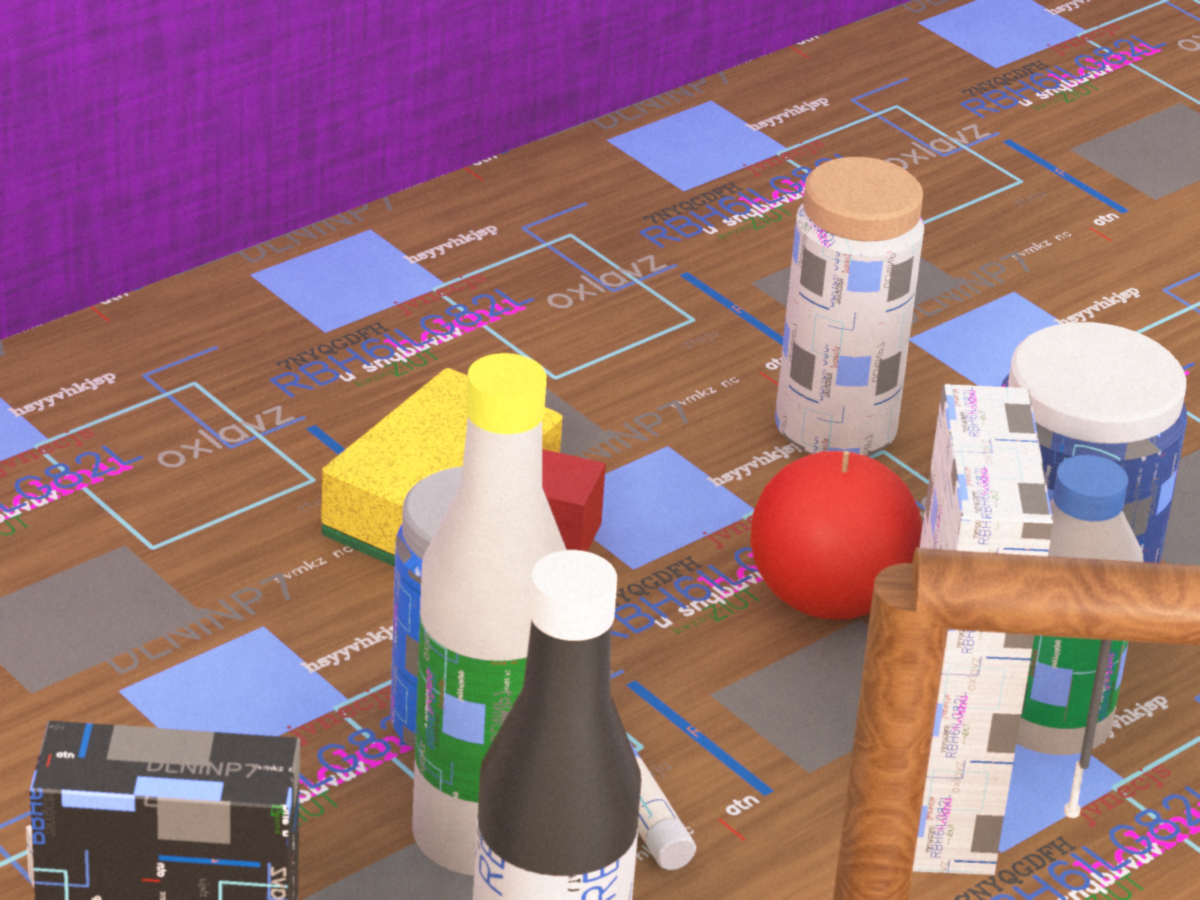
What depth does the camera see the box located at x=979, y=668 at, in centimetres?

Roughly 141 centimetres.

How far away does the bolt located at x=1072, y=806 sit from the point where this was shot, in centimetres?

It's 128 centimetres away.

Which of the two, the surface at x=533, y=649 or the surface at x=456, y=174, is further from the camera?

The surface at x=456, y=174 is deeper.

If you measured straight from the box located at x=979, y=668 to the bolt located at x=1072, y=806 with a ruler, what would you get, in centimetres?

Estimated: 14 centimetres.

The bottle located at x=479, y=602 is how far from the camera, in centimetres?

It's roughly 137 centimetres from the lens.

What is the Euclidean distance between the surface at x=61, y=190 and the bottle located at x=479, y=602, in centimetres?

The distance is about 46 centimetres.

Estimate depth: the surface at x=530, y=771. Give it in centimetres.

The camera is 127 centimetres from the surface at x=530, y=771.

